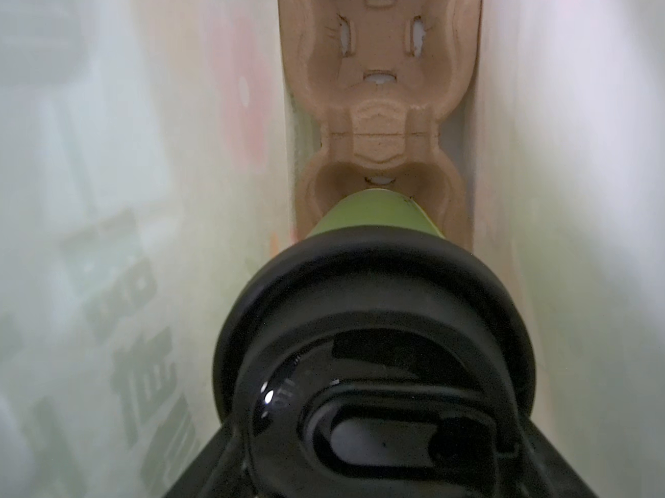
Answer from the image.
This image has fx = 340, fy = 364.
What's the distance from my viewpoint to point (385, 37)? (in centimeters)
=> 21.5 centimeters
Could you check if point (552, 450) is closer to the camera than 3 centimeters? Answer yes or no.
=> No
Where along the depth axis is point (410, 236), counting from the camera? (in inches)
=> 3.1 inches
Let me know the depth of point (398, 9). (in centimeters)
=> 20.8 centimeters
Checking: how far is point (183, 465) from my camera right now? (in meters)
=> 0.155 meters
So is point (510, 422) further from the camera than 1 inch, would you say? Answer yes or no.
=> Yes
